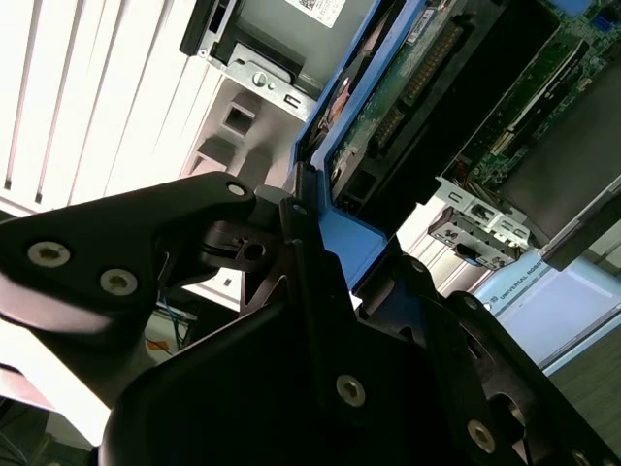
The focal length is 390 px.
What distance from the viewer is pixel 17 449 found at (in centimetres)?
201.4

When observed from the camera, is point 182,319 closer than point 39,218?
No

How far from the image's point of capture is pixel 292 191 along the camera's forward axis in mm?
145

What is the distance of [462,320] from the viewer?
0.379 ft

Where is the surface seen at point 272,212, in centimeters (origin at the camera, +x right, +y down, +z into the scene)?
(-1.2, -0.6, 11.8)

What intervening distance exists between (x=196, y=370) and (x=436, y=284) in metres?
0.547

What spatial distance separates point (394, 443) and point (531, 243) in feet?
1.068

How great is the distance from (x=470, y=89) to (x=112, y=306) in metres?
0.113

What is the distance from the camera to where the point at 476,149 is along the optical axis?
38.6 cm

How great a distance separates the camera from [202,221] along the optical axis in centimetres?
9.6

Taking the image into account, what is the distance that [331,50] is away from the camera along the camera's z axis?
26.7 cm

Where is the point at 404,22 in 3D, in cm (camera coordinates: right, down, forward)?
(3.5, -7.8, 14.3)

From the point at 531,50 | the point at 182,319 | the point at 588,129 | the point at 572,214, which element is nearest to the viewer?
the point at 531,50

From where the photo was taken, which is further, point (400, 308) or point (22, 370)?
point (400, 308)

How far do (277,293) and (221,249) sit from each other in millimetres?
22

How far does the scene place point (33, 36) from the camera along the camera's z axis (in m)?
0.413

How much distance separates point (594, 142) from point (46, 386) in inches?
17.00

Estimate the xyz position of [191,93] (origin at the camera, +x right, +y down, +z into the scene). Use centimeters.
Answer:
(-13.6, -15.7, 43.9)

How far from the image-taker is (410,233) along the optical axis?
52.2 cm

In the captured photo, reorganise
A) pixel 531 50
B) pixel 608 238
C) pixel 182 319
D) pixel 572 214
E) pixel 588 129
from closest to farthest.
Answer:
1. pixel 531 50
2. pixel 572 214
3. pixel 588 129
4. pixel 608 238
5. pixel 182 319

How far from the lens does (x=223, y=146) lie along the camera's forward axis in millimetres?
460

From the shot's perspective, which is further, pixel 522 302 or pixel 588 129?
pixel 522 302

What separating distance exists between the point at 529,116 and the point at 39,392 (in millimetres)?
408
